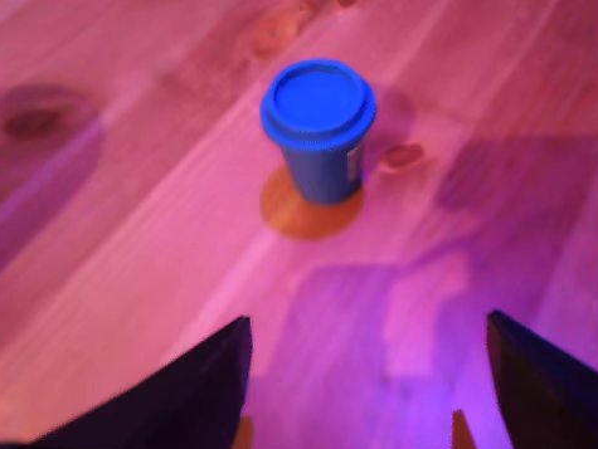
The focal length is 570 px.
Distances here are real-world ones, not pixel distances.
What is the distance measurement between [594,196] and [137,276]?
157 millimetres

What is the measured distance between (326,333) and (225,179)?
7.3cm

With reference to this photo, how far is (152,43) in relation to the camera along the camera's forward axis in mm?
264

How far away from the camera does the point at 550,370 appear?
0.311 feet

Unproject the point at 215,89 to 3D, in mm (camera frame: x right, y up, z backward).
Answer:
(-35, 57, -242)

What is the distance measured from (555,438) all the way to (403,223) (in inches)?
4.26

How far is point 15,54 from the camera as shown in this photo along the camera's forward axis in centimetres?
27.0

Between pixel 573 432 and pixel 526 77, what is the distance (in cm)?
17.5

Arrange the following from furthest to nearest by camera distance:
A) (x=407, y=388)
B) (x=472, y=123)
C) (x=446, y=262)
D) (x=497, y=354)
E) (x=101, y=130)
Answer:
(x=101, y=130)
(x=472, y=123)
(x=446, y=262)
(x=407, y=388)
(x=497, y=354)

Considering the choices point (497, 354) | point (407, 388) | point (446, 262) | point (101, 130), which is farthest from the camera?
point (101, 130)

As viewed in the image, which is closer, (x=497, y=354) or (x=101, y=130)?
(x=497, y=354)

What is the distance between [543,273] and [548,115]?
0.232 ft

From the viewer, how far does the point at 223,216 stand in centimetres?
20.3

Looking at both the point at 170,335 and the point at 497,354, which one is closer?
the point at 497,354

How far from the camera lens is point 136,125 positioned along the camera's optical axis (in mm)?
235

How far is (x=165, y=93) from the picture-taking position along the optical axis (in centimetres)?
24.4

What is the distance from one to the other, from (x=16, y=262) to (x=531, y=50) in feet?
0.702

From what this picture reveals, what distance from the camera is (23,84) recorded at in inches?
10.14

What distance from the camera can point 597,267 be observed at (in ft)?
0.571

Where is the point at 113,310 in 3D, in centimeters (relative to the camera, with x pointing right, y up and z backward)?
(-5.8, -2.7, -18.8)

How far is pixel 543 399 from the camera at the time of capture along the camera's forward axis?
0.093m

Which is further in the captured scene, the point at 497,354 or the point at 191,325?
the point at 191,325

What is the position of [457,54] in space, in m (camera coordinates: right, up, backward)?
(0.068, 0.073, -0.237)
